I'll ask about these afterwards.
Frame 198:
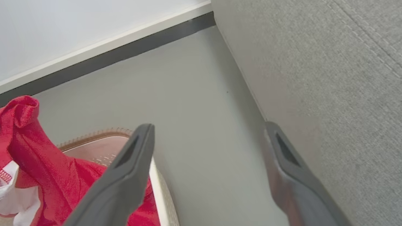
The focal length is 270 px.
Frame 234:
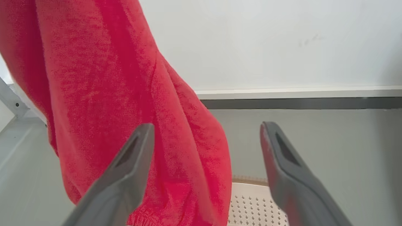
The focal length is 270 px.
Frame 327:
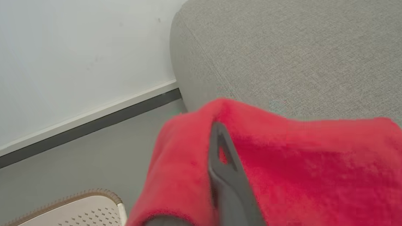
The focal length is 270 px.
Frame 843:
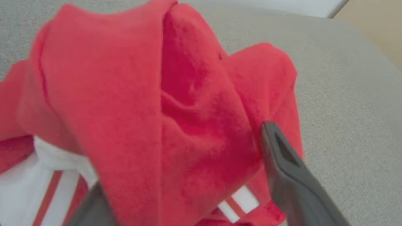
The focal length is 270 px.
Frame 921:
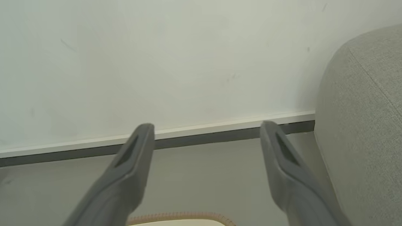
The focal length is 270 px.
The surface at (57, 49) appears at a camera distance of sixty-three centimetres.
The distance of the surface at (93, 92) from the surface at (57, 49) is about thirteen centimetres.
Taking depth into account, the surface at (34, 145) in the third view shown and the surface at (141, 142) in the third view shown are thirty-one centimetres apart.
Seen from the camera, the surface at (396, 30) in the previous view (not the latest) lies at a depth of sixty-nine centimetres.
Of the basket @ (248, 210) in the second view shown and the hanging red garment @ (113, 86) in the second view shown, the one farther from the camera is the basket.
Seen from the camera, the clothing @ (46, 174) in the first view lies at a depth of twenty-seven centimetres.
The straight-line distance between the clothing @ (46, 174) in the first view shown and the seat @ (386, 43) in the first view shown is thirty centimetres.
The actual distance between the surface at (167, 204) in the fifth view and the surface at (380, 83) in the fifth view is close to fifty-one centimetres.
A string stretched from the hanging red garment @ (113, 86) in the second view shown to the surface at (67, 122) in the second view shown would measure three centimetres.
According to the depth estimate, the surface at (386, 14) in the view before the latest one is sixty-nine centimetres from the camera.
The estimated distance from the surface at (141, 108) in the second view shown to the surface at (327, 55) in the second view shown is fifty-five centimetres.
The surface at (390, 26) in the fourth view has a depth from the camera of seventy centimetres.
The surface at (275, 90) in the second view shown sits sixty-eight centimetres from the camera.
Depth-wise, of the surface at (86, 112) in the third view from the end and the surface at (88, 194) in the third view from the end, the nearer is the surface at (88, 194) in the third view from the end.
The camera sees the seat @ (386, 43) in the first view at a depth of fifteen centimetres.
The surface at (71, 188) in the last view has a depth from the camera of seventy-six centimetres.
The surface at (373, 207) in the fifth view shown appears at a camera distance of thirty-one centimetres.
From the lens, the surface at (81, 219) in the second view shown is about seven centimetres away.
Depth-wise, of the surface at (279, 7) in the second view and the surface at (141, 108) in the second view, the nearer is the surface at (141, 108) in the second view.
